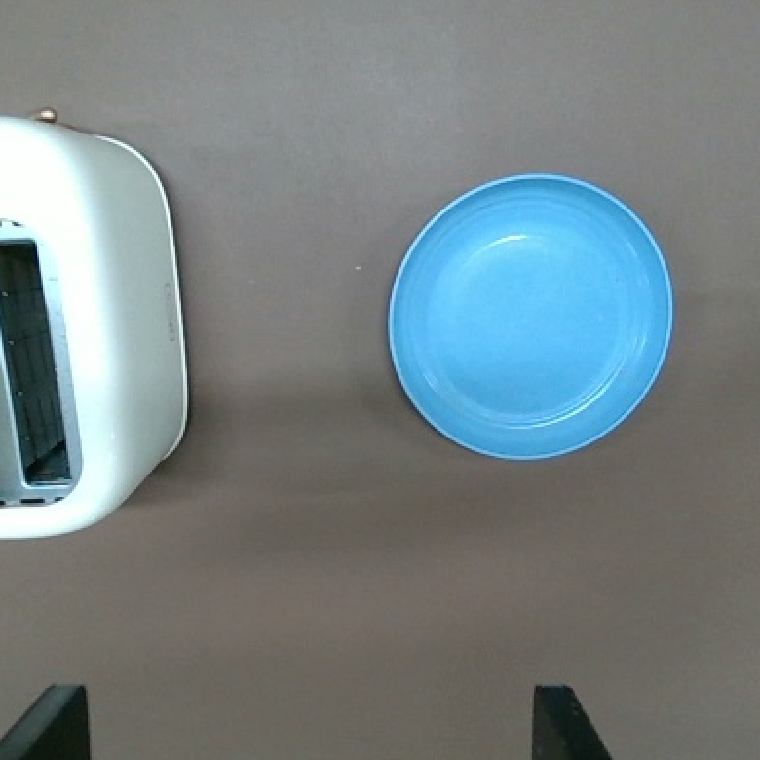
**Question:** Splitting the image down the middle, would the right piece hold less or more of the blue plate at [531, 304] than the left piece?
**Answer:** more

**Question:** Which vertical edge of the picture, left or right, is furthest from the blue plate at [531, 304]?
**Answer:** left

**Question:** Suppose a hand presses on the camera-view right side of the toaster and shoves it sideways; will the toaster go away from the gripper or toward the gripper?
**Answer:** away from the gripper

